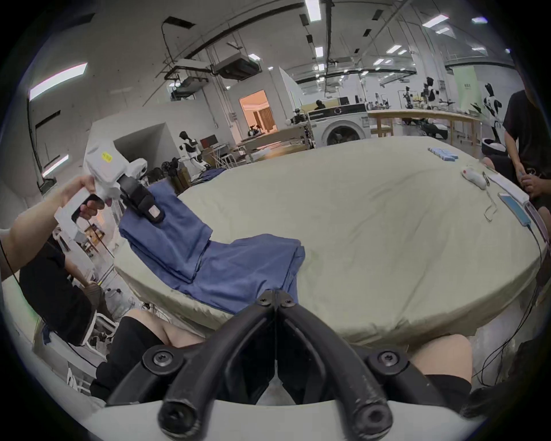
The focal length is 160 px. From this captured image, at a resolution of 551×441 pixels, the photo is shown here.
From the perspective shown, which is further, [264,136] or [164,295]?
[264,136]

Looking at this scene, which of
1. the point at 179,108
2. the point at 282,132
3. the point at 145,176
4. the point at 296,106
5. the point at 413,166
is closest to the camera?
the point at 413,166

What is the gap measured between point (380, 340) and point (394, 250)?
0.151 meters

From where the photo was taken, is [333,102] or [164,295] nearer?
[164,295]

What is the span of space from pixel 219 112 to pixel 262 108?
170.7cm

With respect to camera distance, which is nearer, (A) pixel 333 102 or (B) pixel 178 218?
(B) pixel 178 218

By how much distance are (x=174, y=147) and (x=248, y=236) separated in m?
5.478

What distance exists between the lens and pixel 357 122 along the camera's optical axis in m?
1.247

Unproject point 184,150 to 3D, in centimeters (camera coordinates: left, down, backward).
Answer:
(223.1, -170.4, -335.5)

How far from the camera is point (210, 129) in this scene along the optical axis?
5.399 m

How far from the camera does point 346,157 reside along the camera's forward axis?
703mm

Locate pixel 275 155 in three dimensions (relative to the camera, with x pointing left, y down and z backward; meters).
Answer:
(0.002, -0.837, -1.999)

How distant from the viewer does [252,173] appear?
0.948 meters

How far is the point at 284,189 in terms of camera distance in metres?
0.588

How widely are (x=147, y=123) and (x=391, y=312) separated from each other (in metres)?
5.710

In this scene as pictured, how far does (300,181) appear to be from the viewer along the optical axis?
607 mm

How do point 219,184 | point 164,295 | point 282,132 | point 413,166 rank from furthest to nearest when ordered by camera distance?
1. point 282,132
2. point 219,184
3. point 413,166
4. point 164,295

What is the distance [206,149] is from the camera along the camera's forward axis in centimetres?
486.2

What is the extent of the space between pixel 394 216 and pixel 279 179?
1.638ft

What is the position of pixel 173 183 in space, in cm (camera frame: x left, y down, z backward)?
(319.1, -117.0, -438.8)

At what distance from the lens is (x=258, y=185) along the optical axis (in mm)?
710

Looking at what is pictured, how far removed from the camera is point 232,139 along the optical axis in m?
5.729

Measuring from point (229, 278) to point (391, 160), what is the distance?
0.706 meters
